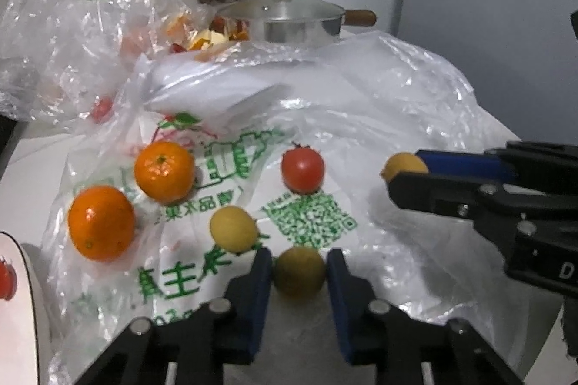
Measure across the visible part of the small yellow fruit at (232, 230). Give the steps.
Real size ≈ 2.3 cm
Edge pixels: (218, 245), (249, 214)
Apparent size = sqrt((249 - 218)^2 + (245 - 214)^2) = 44 px
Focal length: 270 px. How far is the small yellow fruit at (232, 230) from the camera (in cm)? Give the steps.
Depth = focal length * real size / apparent size = 270 * 2.3 / 44 = 14.1 cm
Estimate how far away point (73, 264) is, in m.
0.119
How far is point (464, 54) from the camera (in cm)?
38.5
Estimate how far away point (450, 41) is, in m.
0.395
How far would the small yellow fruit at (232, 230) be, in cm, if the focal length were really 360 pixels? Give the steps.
Depth = focal length * real size / apparent size = 360 * 2.3 / 44 = 18.8 cm
